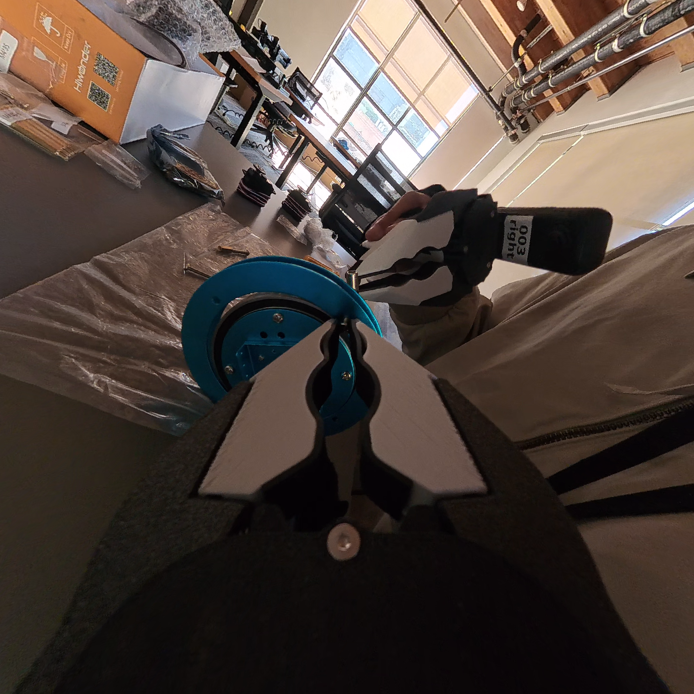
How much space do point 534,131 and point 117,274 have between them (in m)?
6.422

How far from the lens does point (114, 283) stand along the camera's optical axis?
20.7 cm

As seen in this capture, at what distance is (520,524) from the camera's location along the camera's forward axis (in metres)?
0.057

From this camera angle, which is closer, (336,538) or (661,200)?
(336,538)

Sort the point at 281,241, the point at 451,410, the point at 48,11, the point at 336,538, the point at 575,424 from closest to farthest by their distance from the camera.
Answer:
the point at 336,538 < the point at 451,410 < the point at 575,424 < the point at 48,11 < the point at 281,241

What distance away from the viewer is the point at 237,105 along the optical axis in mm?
4218

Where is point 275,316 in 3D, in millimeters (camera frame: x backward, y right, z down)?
(-155, -37, -15)

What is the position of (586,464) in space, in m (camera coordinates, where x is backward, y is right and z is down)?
(-0.194, 0.157, 0.078)

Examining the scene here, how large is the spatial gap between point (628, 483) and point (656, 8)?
4204 mm

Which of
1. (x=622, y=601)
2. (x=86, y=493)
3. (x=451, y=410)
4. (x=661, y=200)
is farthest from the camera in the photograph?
(x=661, y=200)

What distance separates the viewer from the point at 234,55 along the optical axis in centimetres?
183.0

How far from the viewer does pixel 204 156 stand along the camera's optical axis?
18.07 inches

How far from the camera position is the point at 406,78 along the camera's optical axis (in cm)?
497.2

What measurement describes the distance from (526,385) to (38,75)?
0.522 metres

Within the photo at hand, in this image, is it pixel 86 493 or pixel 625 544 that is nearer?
pixel 86 493

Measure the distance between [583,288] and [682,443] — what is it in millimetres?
179

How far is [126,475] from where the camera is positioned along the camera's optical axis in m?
0.143

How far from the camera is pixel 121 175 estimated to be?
0.285m

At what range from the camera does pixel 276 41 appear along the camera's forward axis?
10.430ft

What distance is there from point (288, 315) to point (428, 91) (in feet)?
21.733

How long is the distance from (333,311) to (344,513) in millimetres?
150

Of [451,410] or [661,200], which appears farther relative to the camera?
[661,200]

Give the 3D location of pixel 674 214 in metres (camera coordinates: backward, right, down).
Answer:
(-1.860, 2.054, -0.830)
